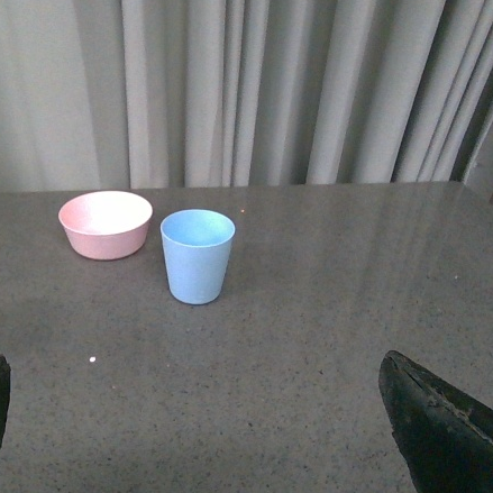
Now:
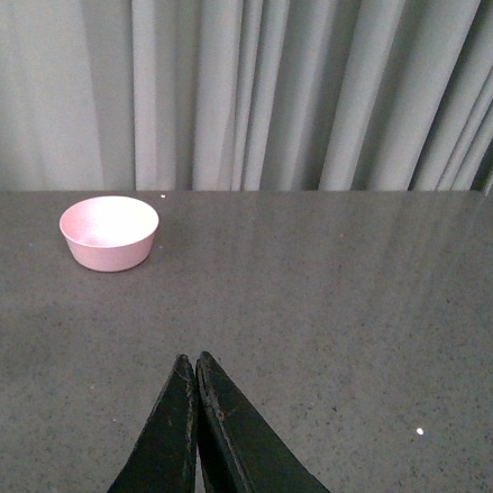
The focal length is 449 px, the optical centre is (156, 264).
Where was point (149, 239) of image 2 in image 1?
[145, 227]
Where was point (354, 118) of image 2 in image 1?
[335, 114]
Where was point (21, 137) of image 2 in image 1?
[21, 140]
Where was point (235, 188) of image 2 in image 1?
[225, 184]
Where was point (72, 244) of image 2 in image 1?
[71, 233]
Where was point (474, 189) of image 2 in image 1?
[453, 179]
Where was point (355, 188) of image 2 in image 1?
[340, 181]
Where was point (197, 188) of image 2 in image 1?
[189, 185]
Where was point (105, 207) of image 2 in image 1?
[101, 200]
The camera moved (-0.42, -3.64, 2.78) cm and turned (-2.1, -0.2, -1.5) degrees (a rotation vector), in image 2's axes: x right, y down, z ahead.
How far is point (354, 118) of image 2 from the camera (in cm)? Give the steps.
In image 1: (335, 114)
Lens distortion: small
With the camera's turn undone = (335, 114) rotated by (2.1, 0.2, 1.5) degrees = (343, 100)
Disparity in y = 100 - 118 = -18 px
Pixels from centre = 100 - 264 = -164 px
Depth = (focal length * move down - pixels from centre * move ahead) / disparity = (449 * (-3.64) - (-164) * 2.78) / (-18) = (-1634.36 - (-455.92)) / (-18) = -1178.44 / (-18) = 65.5 cm
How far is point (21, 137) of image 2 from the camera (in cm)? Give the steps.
In image 1: (21, 140)
Lens distortion: small
With the camera's turn undone = (21, 140) rotated by (2.1, 0.2, 1.5) degrees = (25, 119)
Disparity in y = 119 - 137 = -18 px
Pixels from centre = 119 - 264 = -145 px
Depth = (focal length * move down - pixels from centre * move ahead) / disparity = (449 * (-3.64) - (-145) * 2.78) / (-18) = (-1634.36 - (-403.1)) / (-18) = -1231.26 / (-18) = 68.4 cm
